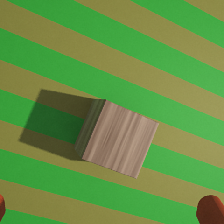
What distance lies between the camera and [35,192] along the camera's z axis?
0.274 metres

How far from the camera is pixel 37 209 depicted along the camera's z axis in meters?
0.276

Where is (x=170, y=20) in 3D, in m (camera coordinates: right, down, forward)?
(0.066, -0.103, 0.302)

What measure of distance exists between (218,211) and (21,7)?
0.242 meters

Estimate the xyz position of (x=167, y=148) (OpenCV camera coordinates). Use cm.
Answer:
(6.4, 4.2, 31.0)

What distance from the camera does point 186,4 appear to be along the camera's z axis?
30.6 centimetres

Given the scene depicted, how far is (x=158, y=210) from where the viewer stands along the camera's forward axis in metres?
0.312

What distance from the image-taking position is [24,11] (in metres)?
0.261

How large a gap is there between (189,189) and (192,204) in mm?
19

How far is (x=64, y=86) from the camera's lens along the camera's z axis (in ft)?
0.905

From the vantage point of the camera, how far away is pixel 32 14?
0.264 metres

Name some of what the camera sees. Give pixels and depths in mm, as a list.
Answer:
- cube (115, 137): 236 mm

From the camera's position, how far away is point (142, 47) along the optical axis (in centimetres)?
29.5

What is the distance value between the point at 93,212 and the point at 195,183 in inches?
5.01
